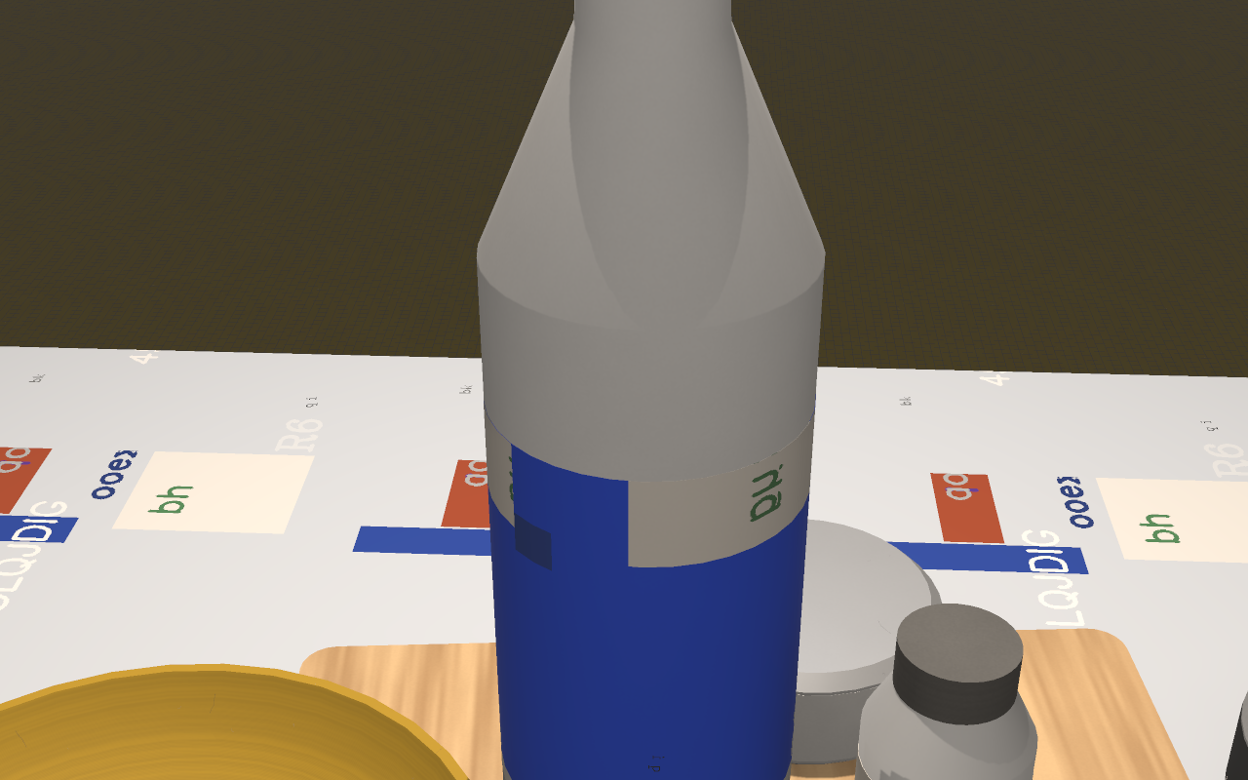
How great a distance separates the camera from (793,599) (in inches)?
15.14

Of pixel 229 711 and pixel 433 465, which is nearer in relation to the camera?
pixel 229 711

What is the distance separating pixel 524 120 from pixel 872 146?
0.684 m

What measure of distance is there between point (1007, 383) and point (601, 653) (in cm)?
35.8

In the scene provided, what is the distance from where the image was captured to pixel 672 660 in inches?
14.48

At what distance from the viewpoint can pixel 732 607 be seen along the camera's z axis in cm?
36.6

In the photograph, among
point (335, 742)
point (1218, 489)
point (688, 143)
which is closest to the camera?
point (688, 143)

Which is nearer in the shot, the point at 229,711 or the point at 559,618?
the point at 559,618

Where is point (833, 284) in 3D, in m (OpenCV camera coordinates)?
(0.333, -0.169, 2.609)

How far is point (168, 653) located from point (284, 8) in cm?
354.5

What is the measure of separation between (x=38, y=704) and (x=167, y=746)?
0.120ft

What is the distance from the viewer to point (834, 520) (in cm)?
59.5

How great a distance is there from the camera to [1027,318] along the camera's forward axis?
2508 mm

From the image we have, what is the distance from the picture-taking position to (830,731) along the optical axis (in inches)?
18.60

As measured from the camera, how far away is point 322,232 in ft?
9.122

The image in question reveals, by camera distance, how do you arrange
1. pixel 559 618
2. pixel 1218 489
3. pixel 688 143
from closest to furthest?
pixel 688 143 < pixel 559 618 < pixel 1218 489

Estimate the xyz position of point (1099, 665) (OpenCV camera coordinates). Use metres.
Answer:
(0.152, 0.088, 0.523)

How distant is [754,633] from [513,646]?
0.058 metres

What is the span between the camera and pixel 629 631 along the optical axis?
0.364 m

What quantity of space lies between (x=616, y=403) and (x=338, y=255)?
2423mm

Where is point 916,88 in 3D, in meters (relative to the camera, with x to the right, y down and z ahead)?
(0.605, -0.625, 3.392)

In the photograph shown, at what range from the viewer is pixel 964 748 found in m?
0.388
